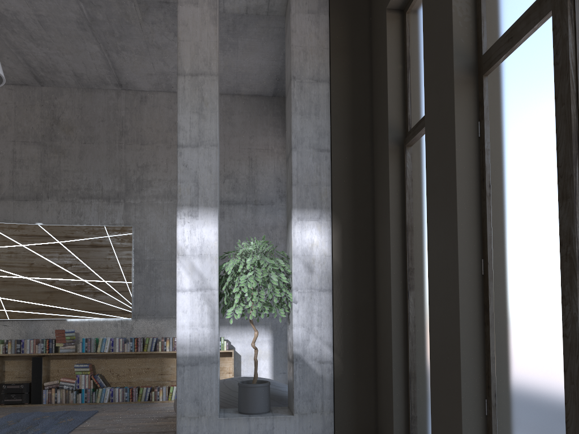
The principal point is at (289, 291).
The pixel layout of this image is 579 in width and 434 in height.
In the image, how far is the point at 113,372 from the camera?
801cm

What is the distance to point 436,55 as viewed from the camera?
3555 mm

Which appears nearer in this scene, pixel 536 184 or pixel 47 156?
pixel 536 184

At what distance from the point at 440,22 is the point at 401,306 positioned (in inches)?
90.8

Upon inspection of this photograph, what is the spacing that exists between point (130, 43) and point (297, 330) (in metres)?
4.82

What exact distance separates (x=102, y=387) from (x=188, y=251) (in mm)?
4001

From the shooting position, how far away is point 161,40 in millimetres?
6785

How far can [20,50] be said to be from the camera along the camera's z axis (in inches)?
275

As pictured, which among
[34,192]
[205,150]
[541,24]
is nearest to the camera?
[541,24]

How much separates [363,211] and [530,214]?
2.42 metres

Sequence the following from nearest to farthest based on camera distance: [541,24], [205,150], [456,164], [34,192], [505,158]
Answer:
[541,24] → [505,158] → [456,164] → [205,150] → [34,192]

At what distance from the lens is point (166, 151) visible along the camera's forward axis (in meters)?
8.28

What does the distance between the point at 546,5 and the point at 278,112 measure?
6.34m

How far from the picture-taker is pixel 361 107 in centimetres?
516

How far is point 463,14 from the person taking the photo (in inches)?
130

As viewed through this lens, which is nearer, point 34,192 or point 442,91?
point 442,91

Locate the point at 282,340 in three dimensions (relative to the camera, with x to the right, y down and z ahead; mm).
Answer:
(-119, 824, 8365)

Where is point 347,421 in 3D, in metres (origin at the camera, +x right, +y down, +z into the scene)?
(0.58, 1.30, 4.99)

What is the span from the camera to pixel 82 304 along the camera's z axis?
795 cm

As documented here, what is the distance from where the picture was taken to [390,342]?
181 inches

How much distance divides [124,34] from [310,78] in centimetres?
312

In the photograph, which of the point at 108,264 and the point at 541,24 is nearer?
the point at 541,24

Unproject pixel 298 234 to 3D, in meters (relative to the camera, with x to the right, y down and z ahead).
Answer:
(0.09, -0.58, 5.02)
